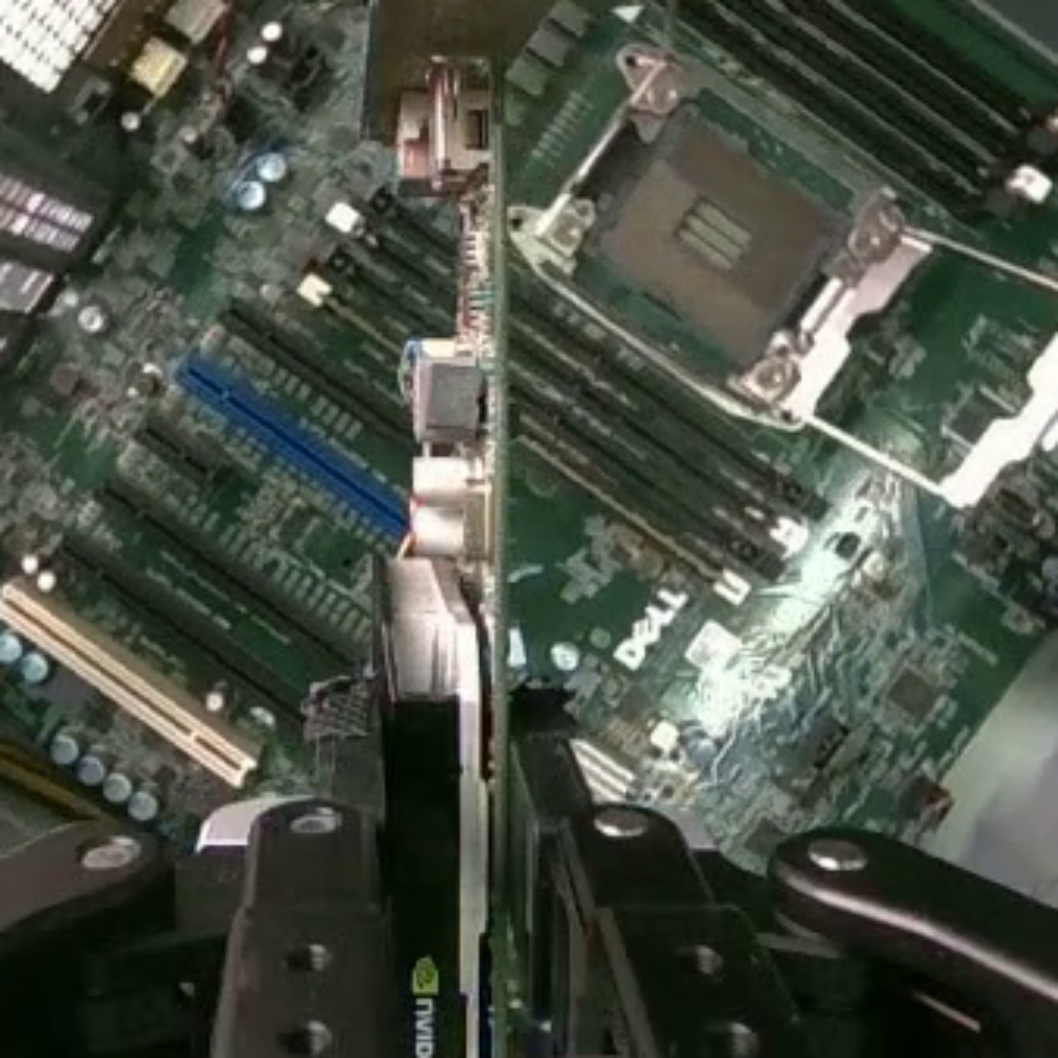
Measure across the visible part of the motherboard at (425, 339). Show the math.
Actual span: about 29.9 cm
Endpoints: (107, 128), (986, 712)
Apparent span = sqrt((986 - 107)^2 + (712 - 128)^2) = 1055 px
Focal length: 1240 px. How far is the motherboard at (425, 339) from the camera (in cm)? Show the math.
Depth = focal length * actual span / apparent span = 1240 * 29.9 / 1055 = 35.1 cm
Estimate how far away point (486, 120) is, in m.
0.146
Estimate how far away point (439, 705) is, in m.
0.141
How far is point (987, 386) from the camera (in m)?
0.346
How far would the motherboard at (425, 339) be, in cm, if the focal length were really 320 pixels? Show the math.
Depth = focal length * actual span / apparent span = 320 * 29.9 / 1055 = 9.1 cm
